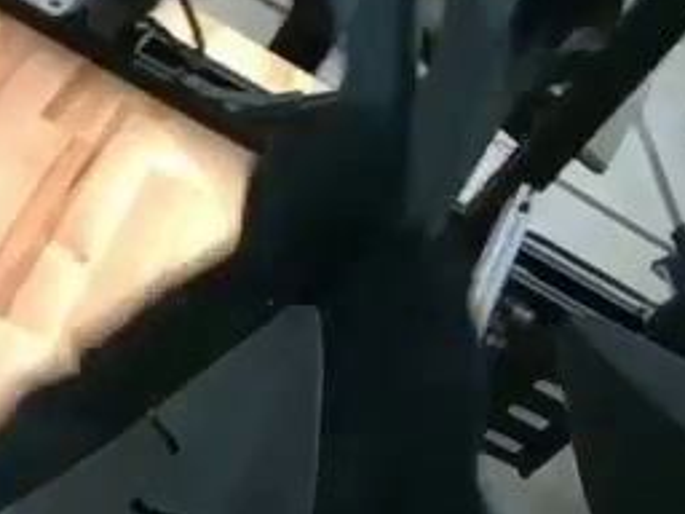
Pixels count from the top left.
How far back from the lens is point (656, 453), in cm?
8.0 cm
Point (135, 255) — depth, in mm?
697 mm
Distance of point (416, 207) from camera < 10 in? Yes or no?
Yes
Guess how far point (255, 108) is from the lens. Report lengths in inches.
37.3 in
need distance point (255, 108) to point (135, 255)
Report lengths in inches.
12.0 in
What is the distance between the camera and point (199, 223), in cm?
78.4 cm
